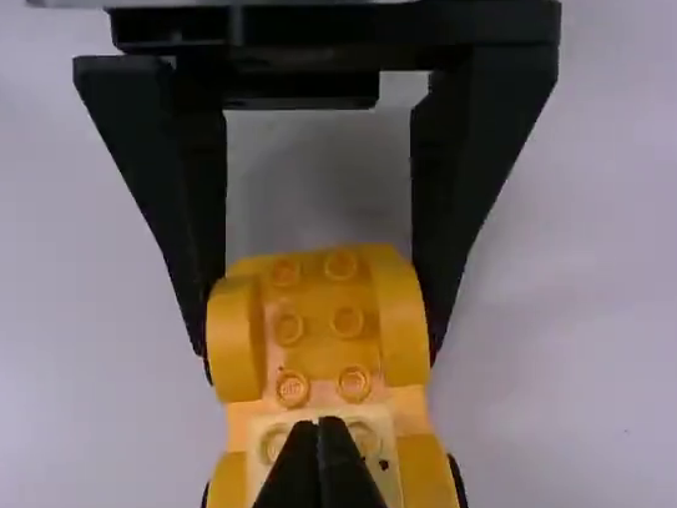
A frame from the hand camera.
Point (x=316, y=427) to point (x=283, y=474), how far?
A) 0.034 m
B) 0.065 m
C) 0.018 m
C) 0.018 m
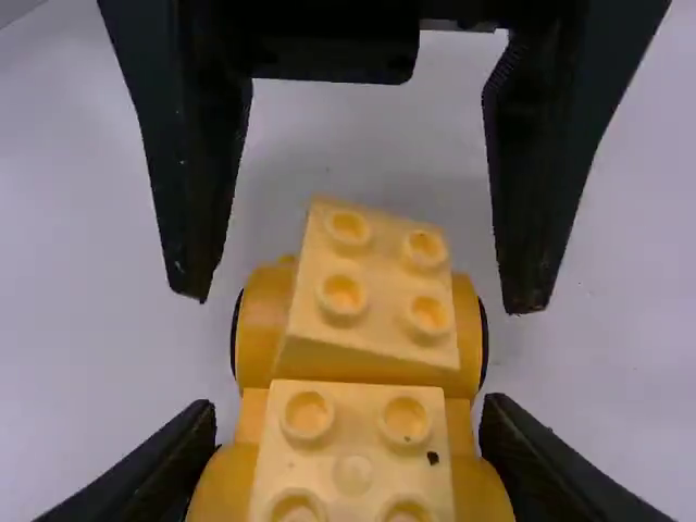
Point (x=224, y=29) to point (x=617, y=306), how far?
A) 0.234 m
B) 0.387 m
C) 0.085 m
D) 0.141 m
D) 0.141 m
